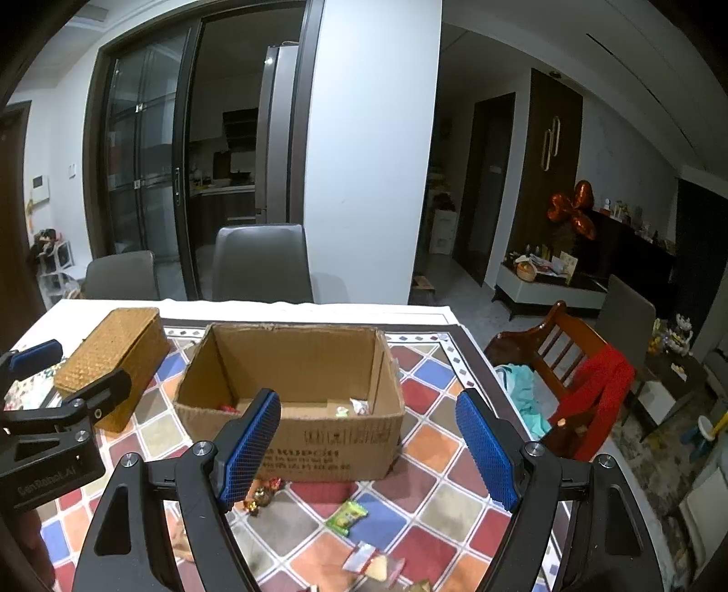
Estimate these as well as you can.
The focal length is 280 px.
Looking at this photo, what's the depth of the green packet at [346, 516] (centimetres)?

27

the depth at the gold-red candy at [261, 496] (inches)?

11

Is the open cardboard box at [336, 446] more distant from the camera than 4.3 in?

yes

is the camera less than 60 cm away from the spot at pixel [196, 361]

yes

